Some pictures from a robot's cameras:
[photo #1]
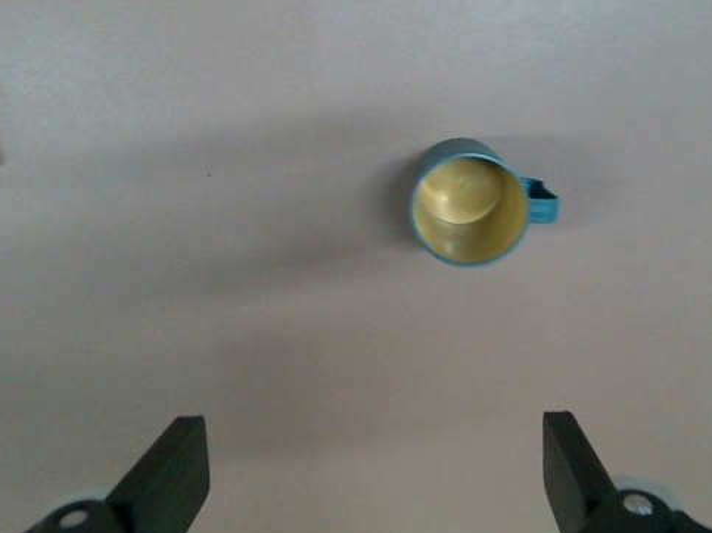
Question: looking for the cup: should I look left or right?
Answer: right

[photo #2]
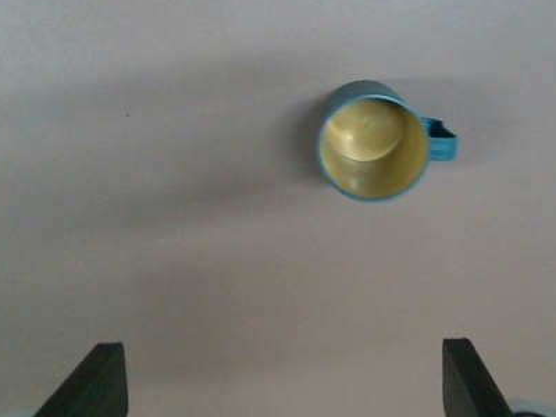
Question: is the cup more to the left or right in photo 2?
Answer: right

